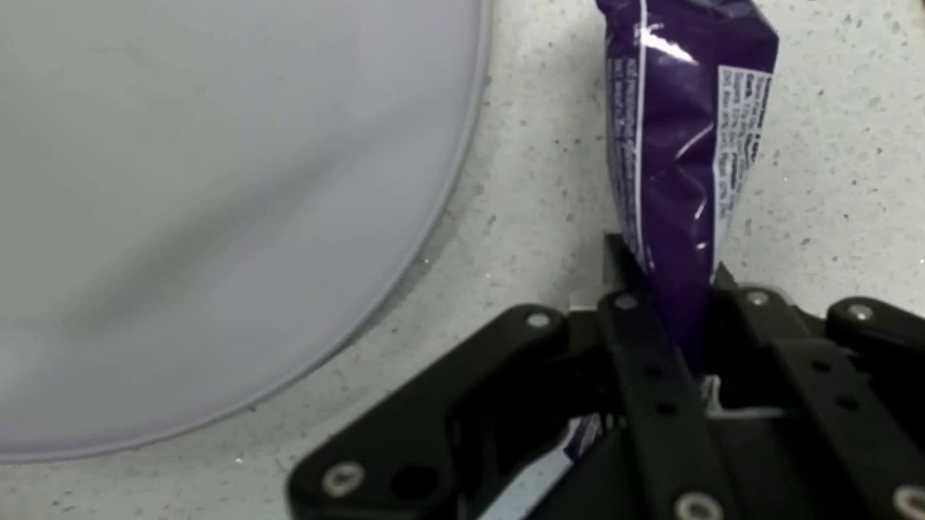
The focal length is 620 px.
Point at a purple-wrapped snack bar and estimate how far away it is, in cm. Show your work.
Position in the image: (674, 104)
Opposite edges: (609, 171), (755, 157)
Size in pixels = √((755 - 609)² + (171 - 157)²) = 147 px
Physical size ≈ 3.2 cm
Distance from the camera = focal length · physical size / size in pixels = 620 · 3.2 / 147 = 13.5 cm
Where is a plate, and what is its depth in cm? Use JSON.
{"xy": [251, 80], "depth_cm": 16.5}
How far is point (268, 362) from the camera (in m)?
0.181
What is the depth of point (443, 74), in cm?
16.2
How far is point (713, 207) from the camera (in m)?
0.132
